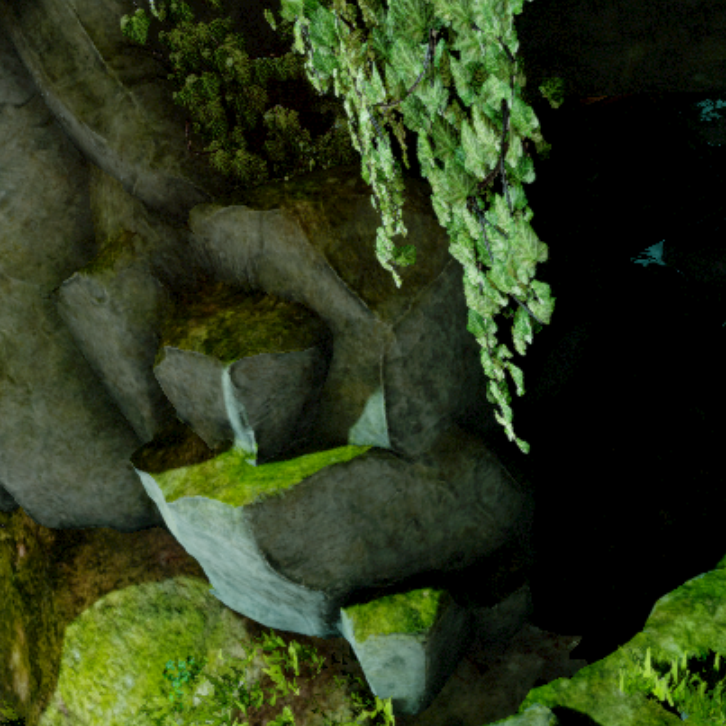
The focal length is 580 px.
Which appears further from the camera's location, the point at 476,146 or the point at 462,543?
the point at 462,543

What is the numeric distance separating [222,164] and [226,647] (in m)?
5.19

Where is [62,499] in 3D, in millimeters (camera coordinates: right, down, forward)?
(-3531, 1645, 7232)

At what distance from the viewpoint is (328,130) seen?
5.68 meters

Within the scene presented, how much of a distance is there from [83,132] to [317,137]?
7.16 ft

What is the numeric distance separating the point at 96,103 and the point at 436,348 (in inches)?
151

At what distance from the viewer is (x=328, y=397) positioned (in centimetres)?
558

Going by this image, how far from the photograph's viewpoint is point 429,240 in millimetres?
5139

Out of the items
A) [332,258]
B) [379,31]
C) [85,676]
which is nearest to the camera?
[379,31]

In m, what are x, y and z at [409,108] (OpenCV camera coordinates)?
(0.25, -1.28, 2.95)

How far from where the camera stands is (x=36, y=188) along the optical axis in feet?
21.2

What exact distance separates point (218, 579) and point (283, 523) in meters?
1.82

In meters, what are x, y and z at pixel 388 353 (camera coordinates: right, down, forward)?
(0.25, -0.08, 5.17)

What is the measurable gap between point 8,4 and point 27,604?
259 inches

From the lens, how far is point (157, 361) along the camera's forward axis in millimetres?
5765

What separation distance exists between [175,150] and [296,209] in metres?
1.34

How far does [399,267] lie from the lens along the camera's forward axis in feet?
16.9

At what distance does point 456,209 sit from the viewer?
2997 mm

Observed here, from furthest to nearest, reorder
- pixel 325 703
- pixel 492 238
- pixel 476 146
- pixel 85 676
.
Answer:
1. pixel 85 676
2. pixel 325 703
3. pixel 492 238
4. pixel 476 146

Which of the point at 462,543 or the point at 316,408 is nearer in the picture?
the point at 316,408

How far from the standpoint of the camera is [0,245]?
6.59m

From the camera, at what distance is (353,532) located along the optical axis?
5598mm

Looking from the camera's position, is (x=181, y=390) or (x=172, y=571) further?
(x=172, y=571)
